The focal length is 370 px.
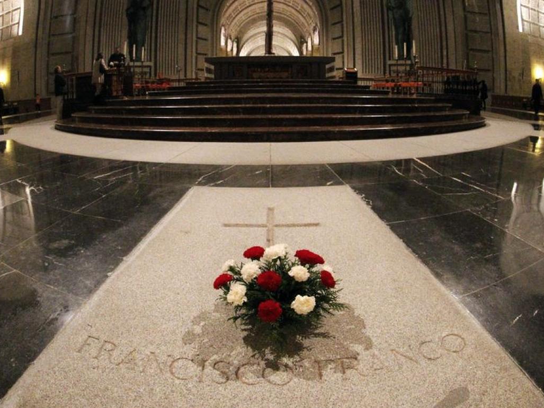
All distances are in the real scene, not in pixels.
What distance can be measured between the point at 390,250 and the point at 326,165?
256cm

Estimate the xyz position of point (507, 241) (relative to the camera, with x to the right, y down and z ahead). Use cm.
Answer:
(148, 23, 230)

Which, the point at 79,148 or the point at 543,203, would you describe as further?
the point at 79,148

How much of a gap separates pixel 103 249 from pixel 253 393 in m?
1.51

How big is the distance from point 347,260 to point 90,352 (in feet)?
4.26

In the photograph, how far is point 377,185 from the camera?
143 inches

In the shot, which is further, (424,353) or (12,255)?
(12,255)

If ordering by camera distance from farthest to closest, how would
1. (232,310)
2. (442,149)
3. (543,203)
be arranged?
(442,149)
(543,203)
(232,310)

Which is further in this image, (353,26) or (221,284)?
(353,26)

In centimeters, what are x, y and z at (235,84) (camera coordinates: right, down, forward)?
(-114, -379, 1169)

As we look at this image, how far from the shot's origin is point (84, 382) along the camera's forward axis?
1.22m

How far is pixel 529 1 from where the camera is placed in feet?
71.3

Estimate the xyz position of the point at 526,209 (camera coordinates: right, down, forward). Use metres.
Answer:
(2.00, 0.04, 2.88)

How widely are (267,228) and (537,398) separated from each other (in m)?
1.63

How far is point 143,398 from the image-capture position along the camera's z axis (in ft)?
3.76

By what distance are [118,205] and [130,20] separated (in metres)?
19.7

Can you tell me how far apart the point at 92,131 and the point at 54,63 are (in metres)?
15.1

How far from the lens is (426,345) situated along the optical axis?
135 centimetres

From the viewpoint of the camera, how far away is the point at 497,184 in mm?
3668

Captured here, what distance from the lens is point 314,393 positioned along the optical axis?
115 centimetres

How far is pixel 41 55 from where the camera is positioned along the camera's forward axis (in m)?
19.6

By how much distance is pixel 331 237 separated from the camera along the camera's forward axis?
236 centimetres

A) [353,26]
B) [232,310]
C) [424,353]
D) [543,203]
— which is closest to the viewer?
[424,353]
